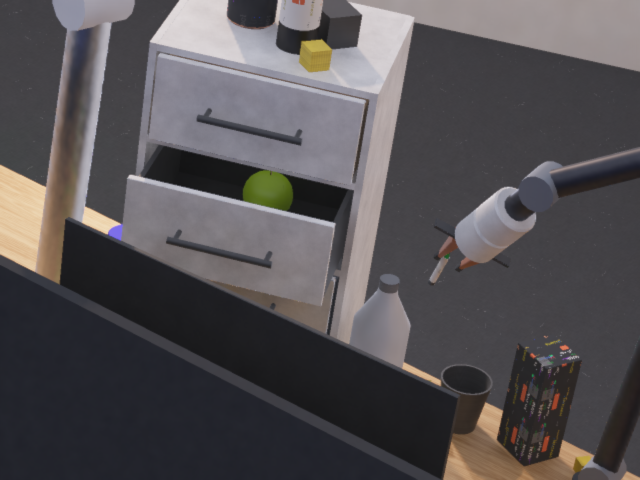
The box at 538,399: how long (centimeters)? Leave out the unit.
22
Planning a pinch grasp on the box at 538,399: how wide is it (centimeters)? Leave out the unit.
10
Can I get the width of the cube at 315,56 (centimeters)? Leave out the unit.
4
